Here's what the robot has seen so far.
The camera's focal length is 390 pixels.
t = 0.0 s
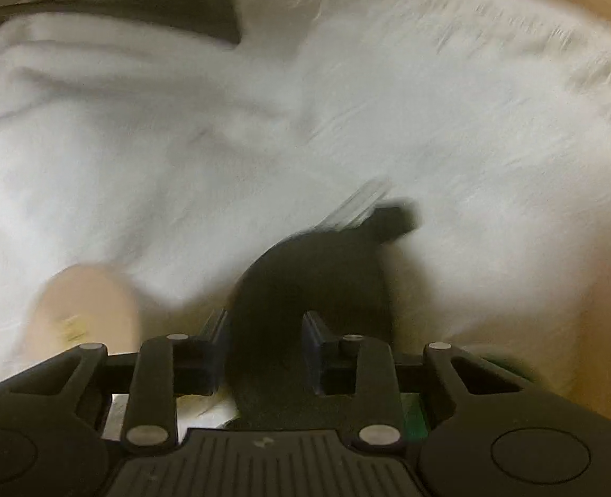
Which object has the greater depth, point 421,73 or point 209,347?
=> point 421,73
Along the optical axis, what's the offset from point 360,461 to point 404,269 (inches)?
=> 7.2
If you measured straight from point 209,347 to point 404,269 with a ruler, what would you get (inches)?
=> 6.7
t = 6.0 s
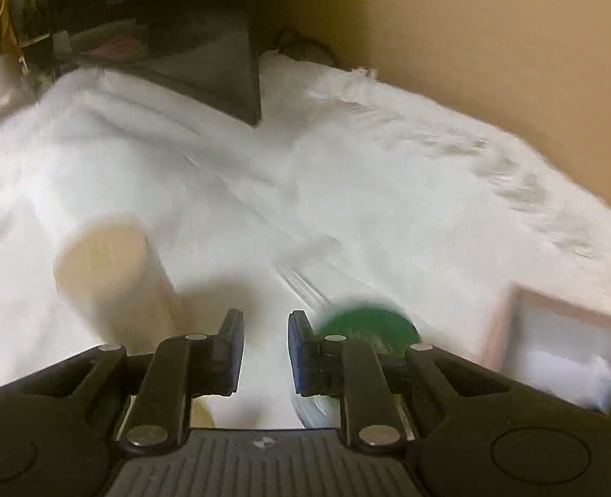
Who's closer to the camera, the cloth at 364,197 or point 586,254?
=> point 586,254
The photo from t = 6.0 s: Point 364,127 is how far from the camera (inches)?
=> 14.2
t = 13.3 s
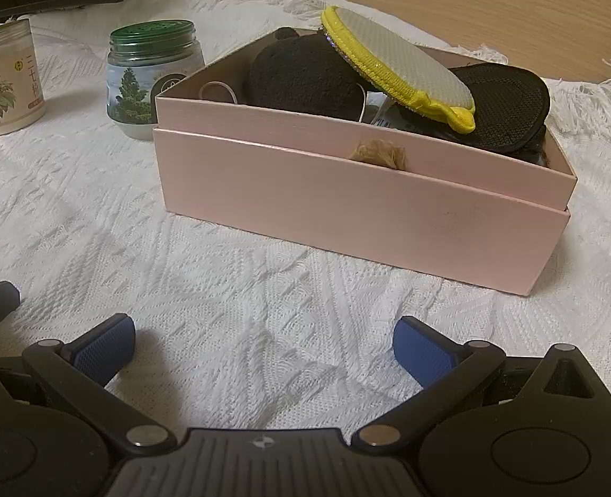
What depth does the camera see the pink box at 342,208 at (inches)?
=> 6.8
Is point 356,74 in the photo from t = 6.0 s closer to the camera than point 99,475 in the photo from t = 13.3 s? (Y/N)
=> N.
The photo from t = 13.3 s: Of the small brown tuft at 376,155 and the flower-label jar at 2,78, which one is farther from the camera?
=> flower-label jar
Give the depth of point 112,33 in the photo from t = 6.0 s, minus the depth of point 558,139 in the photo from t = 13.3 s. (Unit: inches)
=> 7.6
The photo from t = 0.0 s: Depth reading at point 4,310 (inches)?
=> 11.2
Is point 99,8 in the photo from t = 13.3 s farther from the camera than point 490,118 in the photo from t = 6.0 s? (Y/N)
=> Y.
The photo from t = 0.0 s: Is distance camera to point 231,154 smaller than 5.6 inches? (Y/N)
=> N.
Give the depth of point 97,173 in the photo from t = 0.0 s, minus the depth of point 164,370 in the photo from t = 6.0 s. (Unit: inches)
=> 7.6
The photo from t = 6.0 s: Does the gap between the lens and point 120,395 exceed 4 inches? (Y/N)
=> N.
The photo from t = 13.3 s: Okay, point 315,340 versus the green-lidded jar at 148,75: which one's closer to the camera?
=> point 315,340
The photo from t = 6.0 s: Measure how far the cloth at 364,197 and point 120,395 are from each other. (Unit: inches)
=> 12.2
